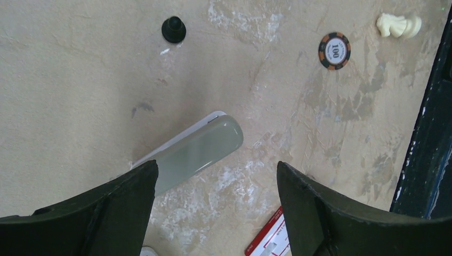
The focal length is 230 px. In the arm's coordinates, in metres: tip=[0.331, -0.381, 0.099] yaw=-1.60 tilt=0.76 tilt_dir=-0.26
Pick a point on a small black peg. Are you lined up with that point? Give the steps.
Small black peg: at (174, 29)
Spot straight below the gripper: (210, 156)
Error right in the image ≈ -0.026 m
Error up in the image ≈ 0.104 m
Image right, in the arm's axes = (cos(yaw), sin(yaw)) = (cos(-1.60), sin(-1.60)) = (-0.029, -1.000)
Image up, in the arm's axes = (-sin(yaw), cos(yaw)) = (1.000, -0.029)
Move = error right * image right + error up * image up = -0.026 * (-0.029, -1.000) + 0.104 * (1.000, -0.029) = (0.105, 0.023) m
Goal = tip + move = (0.331, -0.381) + (0.105, 0.023) = (0.436, -0.358) m
Length of the move = sqrt(0.105^2 + 0.023^2) = 0.107 m
Lined up (within 0.02 m)? 0.107 >= 0.02, so no
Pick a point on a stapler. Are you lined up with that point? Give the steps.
Stapler: at (197, 149)
Spot straight below the gripper: (210, 156)
Error right in the image ≈ -0.009 m
Error up in the image ≈ 0.006 m
Image right, in the arm's axes = (cos(yaw), sin(yaw)) = (cos(-1.60), sin(-1.60)) = (-0.029, -1.000)
Image up, in the arm's axes = (-sin(yaw), cos(yaw)) = (1.000, -0.029)
Move = error right * image right + error up * image up = -0.009 * (-0.029, -1.000) + 0.006 * (1.000, -0.029) = (0.006, 0.009) m
Goal = tip + move = (0.331, -0.381) + (0.006, 0.009) = (0.337, -0.372) m
Length of the move = sqrt(0.006^2 + 0.009^2) = 0.011 m
Lined up (within 0.02 m)? 0.011 < 0.02, so yes
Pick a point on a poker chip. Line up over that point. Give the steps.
Poker chip: at (335, 50)
Spot straight below the gripper: (210, 156)
Error right in the image ≈ 0.144 m
Error up in the image ≈ 0.100 m
Image right, in the arm's axes = (cos(yaw), sin(yaw)) = (cos(-1.60), sin(-1.60)) = (-0.029, -1.000)
Image up, in the arm's axes = (-sin(yaw), cos(yaw)) = (1.000, -0.029)
Move = error right * image right + error up * image up = 0.144 * (-0.029, -1.000) + 0.100 * (1.000, -0.029) = (0.096, -0.147) m
Goal = tip + move = (0.331, -0.381) + (0.096, -0.147) = (0.427, -0.528) m
Length of the move = sqrt(0.096^2 + (-0.147)^2) = 0.176 m
Lined up before the move (within 0.02 m)? 0.176 >= 0.02, so no
